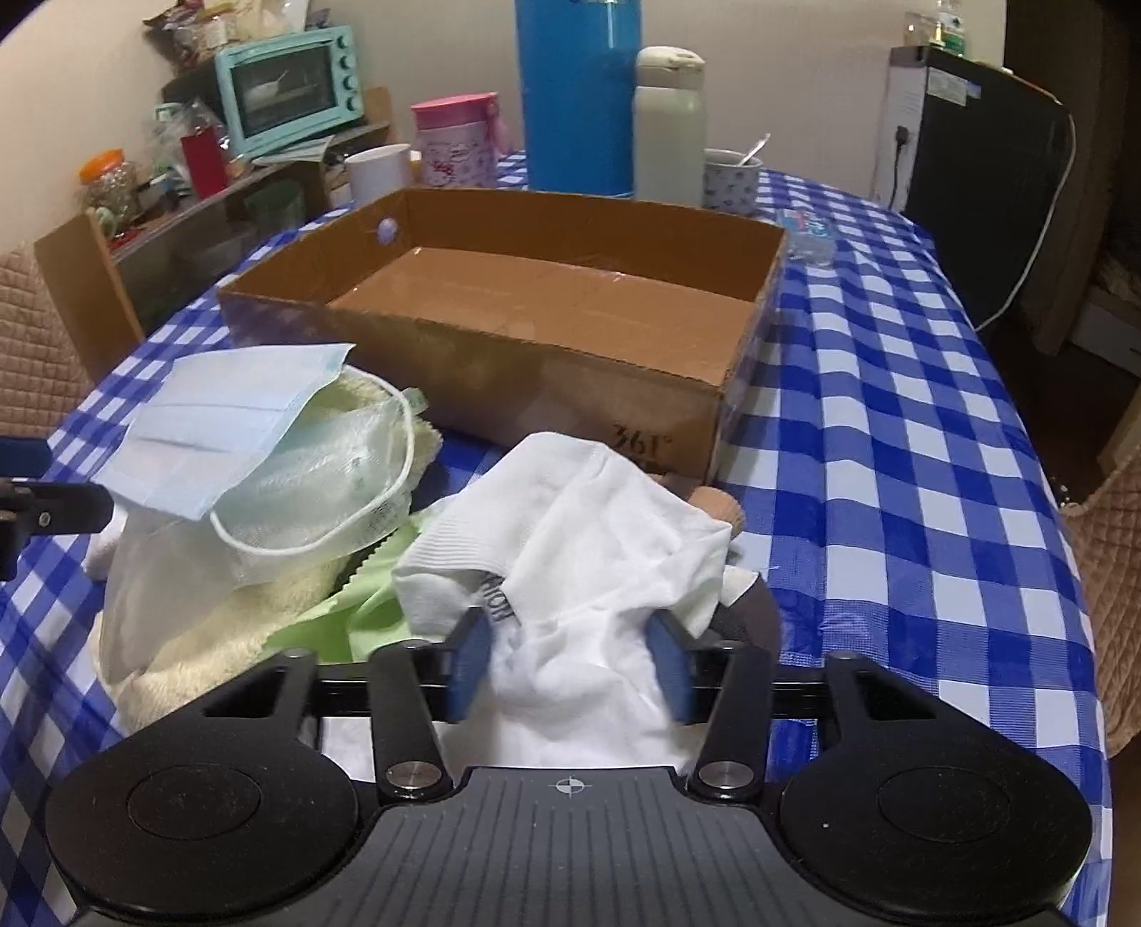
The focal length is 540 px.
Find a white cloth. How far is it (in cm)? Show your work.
Location: (588, 545)
Opposite edges: (401, 605), (717, 598)
Span in the image = √((717 - 401)² + (605 - 598)²) = 316 px
Actual span ≈ 8.9 cm
Depth = focal length × actual span / span in the image = 540 × 8.9 / 316 = 15.2 cm
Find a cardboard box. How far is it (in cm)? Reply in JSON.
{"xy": [588, 316], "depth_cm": 34.3}
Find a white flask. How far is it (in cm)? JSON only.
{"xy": [671, 75], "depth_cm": 34.1}
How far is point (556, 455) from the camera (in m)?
0.196
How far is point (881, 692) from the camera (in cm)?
7.4
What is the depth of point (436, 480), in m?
0.248
